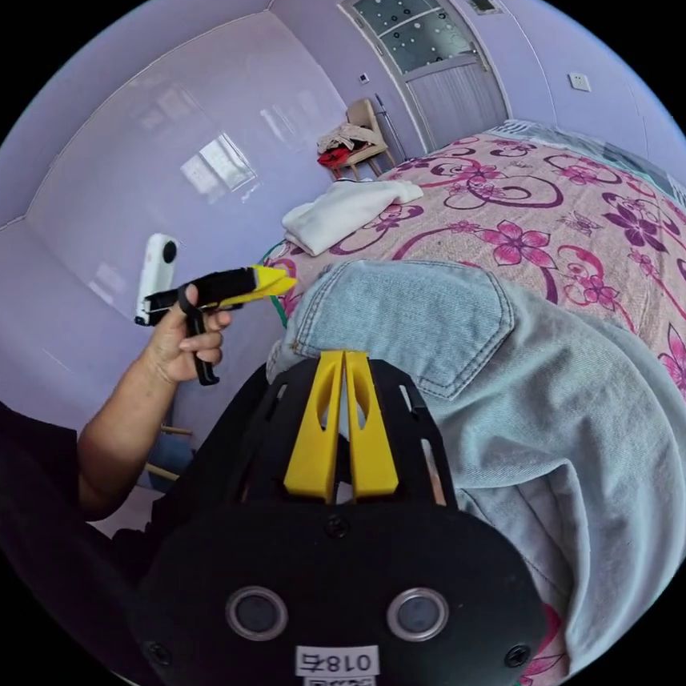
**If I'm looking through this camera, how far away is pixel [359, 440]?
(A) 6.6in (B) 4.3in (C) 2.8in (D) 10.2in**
(C)

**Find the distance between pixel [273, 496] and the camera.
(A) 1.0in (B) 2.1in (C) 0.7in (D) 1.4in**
(B)

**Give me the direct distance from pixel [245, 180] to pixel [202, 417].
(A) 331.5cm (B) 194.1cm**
(B)

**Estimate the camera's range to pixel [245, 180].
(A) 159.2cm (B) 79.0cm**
(A)

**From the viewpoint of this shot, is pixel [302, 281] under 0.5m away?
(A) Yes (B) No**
(A)

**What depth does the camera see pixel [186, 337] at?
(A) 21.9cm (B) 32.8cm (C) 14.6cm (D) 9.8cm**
(A)

